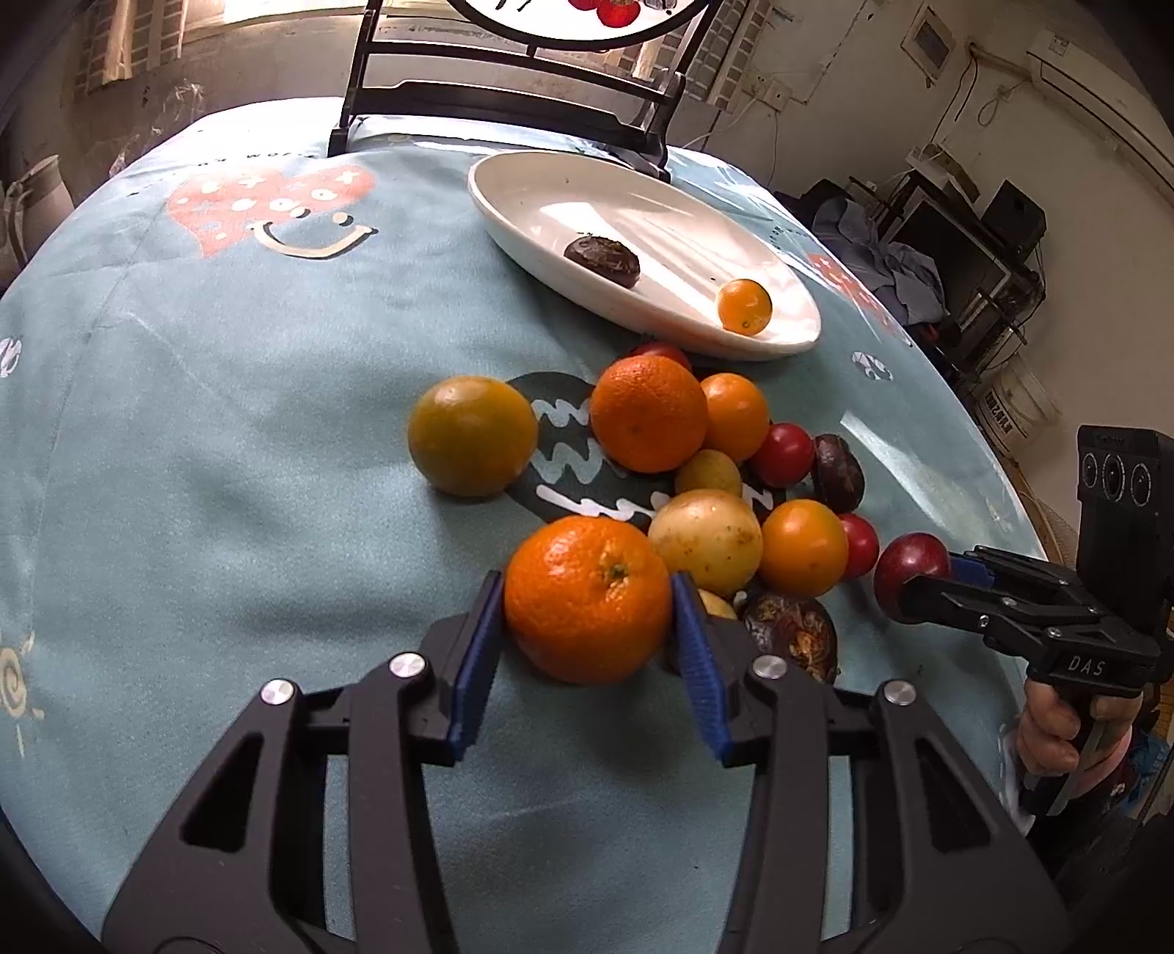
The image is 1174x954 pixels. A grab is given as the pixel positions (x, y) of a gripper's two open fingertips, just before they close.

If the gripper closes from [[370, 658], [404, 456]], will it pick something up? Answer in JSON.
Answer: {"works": false, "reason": "finger_hits_object"}

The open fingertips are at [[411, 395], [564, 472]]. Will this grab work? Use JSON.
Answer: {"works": true}

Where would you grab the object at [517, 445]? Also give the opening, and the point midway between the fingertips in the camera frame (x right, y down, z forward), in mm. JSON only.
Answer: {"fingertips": [[410, 394], [547, 510]], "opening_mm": 64, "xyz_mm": [-37, -5, 145]}

